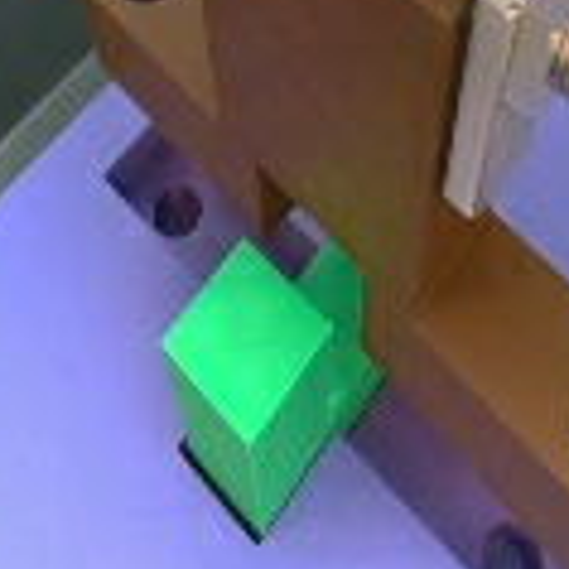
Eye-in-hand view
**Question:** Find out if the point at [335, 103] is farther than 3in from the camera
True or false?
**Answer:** true

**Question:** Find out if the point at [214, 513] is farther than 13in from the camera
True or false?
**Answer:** false

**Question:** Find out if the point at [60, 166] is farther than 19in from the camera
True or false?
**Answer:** false

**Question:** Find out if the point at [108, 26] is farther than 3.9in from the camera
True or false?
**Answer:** true

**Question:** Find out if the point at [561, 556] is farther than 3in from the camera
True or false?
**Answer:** true

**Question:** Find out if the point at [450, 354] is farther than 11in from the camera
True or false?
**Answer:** false

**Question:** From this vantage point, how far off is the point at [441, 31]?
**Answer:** ~4.1in

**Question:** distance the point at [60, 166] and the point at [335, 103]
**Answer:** ~6.4in

